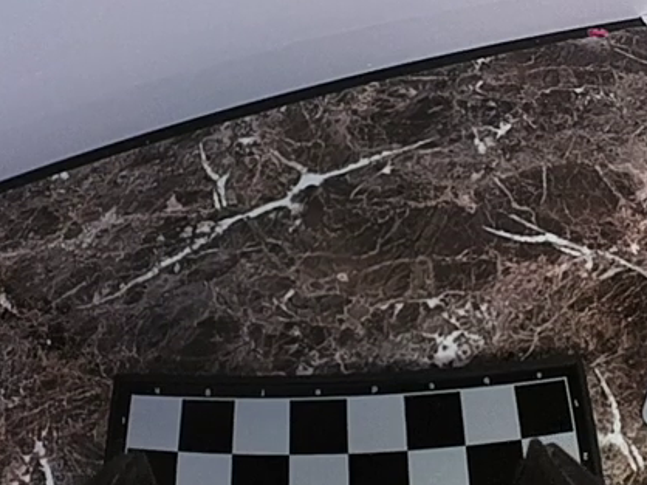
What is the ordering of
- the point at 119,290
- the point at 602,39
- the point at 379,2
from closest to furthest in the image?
the point at 119,290 → the point at 379,2 → the point at 602,39

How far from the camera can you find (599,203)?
0.360 meters

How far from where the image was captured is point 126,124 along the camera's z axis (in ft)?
1.444

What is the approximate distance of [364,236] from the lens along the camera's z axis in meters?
0.364

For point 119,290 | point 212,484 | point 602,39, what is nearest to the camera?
point 212,484

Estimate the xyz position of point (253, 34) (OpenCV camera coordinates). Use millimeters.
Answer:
(-58, -169, 409)

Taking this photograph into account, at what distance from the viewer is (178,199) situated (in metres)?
0.394

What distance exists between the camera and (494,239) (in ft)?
1.159

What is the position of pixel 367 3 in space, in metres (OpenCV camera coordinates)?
(0.037, -0.200, 0.415)

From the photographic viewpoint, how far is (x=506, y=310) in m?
0.324

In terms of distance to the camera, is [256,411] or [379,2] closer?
[256,411]

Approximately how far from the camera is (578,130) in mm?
399

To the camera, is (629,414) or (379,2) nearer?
(629,414)

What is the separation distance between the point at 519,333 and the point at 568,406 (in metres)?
0.060

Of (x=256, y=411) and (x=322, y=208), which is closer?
(x=256, y=411)

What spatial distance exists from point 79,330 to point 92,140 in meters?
0.188

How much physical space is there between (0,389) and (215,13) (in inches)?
12.78

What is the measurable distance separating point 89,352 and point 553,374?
0.294 metres

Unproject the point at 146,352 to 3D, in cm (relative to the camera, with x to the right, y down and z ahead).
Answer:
(-11.5, 7.3, 33.0)

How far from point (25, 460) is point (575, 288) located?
379 millimetres

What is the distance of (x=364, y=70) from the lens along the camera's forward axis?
18.51 inches

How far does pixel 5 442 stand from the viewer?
0.979ft

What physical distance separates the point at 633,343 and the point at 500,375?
0.101 meters
